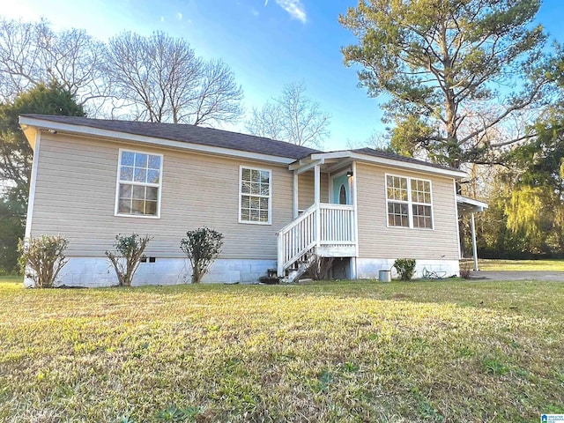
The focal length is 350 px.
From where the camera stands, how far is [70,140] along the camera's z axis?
7.46 meters

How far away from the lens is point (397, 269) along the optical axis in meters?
8.95

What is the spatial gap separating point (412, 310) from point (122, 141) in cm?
690

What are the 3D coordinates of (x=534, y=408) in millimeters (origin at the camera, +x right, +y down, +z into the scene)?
(1560, 1217, 2156)

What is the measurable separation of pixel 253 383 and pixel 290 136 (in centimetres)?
2464

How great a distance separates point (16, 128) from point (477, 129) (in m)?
23.6

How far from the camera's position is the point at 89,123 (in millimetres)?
7676

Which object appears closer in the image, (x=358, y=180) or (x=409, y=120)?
(x=358, y=180)

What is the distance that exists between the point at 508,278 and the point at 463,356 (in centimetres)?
839

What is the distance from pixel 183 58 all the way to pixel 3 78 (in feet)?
32.5

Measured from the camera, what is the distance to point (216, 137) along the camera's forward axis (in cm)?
995

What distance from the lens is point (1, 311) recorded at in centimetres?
385

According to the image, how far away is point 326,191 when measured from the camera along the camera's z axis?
10320 millimetres

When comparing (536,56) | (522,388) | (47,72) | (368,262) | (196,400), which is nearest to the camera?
(196,400)

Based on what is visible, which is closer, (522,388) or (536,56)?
(522,388)

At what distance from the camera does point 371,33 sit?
1789 cm

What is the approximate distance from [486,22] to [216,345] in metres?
19.0

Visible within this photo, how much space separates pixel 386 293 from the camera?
545 cm

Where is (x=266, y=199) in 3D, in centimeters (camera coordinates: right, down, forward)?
(-41, -32, 935)

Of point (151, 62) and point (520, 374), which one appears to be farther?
point (151, 62)

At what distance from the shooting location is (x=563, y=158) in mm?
16281

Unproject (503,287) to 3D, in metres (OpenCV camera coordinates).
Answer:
(4.15, 1.43, 6.53)

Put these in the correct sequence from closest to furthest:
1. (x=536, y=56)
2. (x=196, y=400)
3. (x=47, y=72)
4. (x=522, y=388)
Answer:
1. (x=196, y=400)
2. (x=522, y=388)
3. (x=536, y=56)
4. (x=47, y=72)
